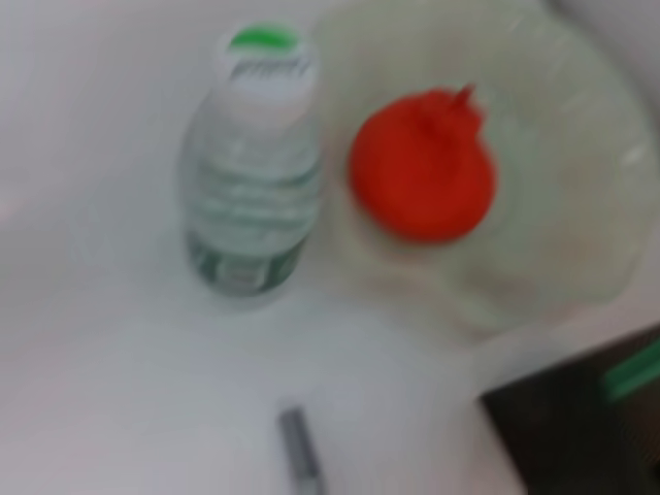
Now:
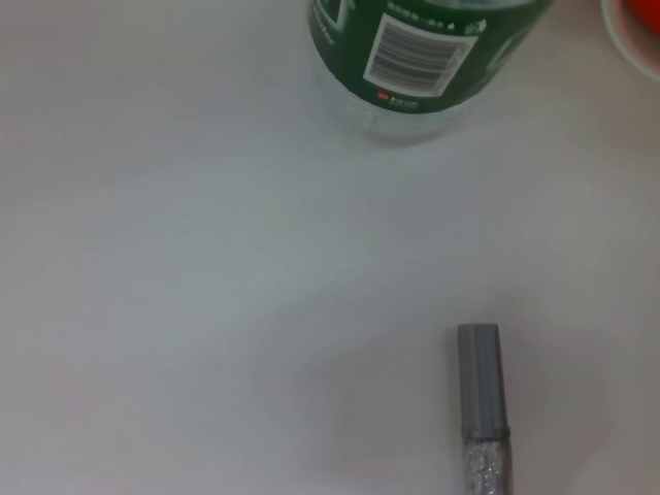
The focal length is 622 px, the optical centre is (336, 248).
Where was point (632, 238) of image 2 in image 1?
[393, 348]
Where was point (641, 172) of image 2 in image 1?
[394, 308]
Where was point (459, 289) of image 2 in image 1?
[295, 392]
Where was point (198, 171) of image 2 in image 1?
[127, 343]
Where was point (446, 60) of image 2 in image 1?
[256, 275]
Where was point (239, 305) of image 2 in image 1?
[160, 423]
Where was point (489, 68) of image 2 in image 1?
[283, 273]
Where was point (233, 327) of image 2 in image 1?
[157, 437]
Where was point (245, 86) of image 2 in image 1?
[153, 287]
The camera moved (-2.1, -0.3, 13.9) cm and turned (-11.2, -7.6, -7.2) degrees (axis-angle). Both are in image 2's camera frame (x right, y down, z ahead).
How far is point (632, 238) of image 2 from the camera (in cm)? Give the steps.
In image 1: (393, 348)
Lens distortion: small
Without the rotation = (393, 348) rotated by (11.2, 7.6, 7.2) degrees = (471, 238)
Disparity in x = 471 − 632 = -161 px
Pixels from centre = 471 − 336 = 135 px
Depth = (focal length × move right − pixels from centre × move ahead) / disparity = (622 × (-2.1) − 135 × 13.9) / (-161) = (-1306.2 − 1876.5) / (-161) = -3182.7 / (-161) = 19.8 cm
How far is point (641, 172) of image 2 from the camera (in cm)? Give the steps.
In image 1: (394, 308)
Lens distortion: small
Without the rotation = (394, 308) rotated by (11.2, 7.6, 7.2) degrees = (478, 198)
Disparity in x = 478 − 641 = -163 px
Pixels from centre = 478 − 336 = 142 px
Depth = (focal length × move right − pixels from centre × move ahead) / disparity = (622 × (-2.1) − 142 × 13.9) / (-163) = (-1306.2 − 1973.8) / (-163) = -3280 / (-163) = 20.1 cm
